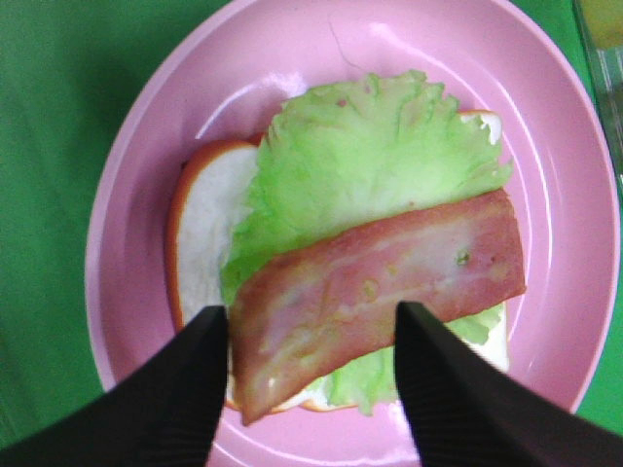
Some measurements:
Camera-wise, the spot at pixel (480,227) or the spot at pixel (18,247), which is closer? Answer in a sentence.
Of the spot at pixel (18,247) and the spot at pixel (480,227), the one nearer the lens is the spot at pixel (18,247).
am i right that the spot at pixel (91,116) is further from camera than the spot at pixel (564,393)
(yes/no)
no
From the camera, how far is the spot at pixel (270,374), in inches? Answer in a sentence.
The spot at pixel (270,374) is at a depth of 5.5 inches.
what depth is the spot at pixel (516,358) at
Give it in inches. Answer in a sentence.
The spot at pixel (516,358) lies at roughly 8.5 inches from the camera.
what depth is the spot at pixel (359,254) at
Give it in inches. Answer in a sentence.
The camera's distance to the spot at pixel (359,254) comes out to 6.4 inches.
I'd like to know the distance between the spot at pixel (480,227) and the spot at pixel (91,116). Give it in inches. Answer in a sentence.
The estimated distance from the spot at pixel (91,116) to the spot at pixel (480,227) is 5.6 inches.
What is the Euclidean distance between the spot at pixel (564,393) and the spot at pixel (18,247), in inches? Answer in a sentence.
Measured in 3D, the distance from the spot at pixel (564,393) to the spot at pixel (18,247) is 8.5 inches.
